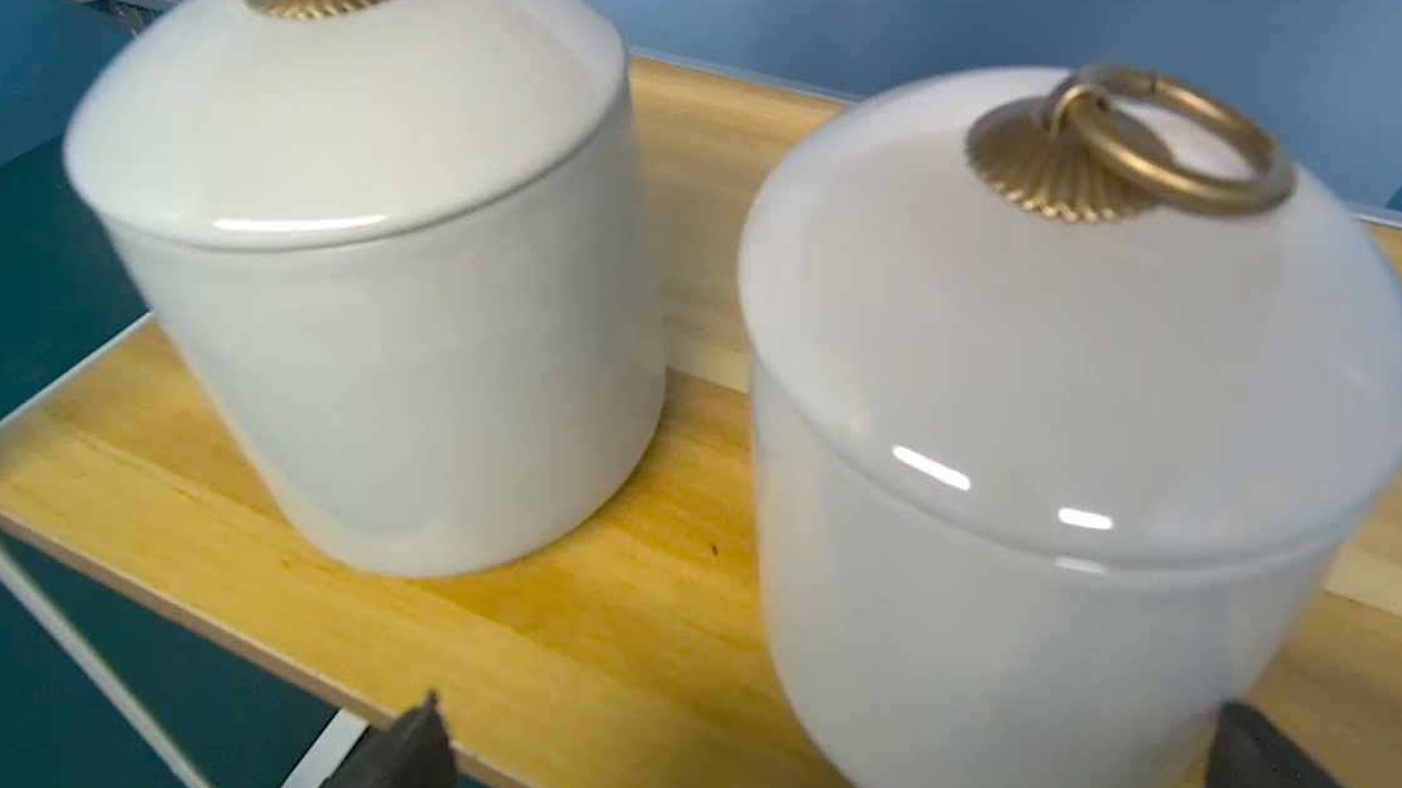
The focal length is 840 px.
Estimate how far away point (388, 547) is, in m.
0.152
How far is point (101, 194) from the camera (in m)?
0.114
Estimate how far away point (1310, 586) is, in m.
0.092
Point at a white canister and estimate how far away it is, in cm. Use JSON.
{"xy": [1089, 351], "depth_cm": 8.8}
